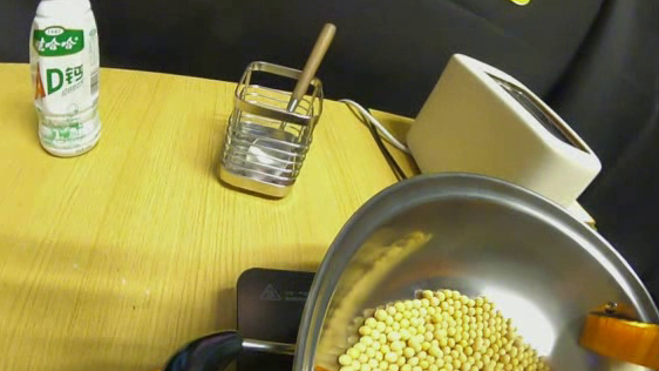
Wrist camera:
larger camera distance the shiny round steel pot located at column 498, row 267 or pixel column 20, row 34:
pixel column 20, row 34
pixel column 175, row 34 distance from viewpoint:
51.6 cm
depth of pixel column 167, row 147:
36.5 cm
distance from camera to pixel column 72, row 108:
27.0 cm
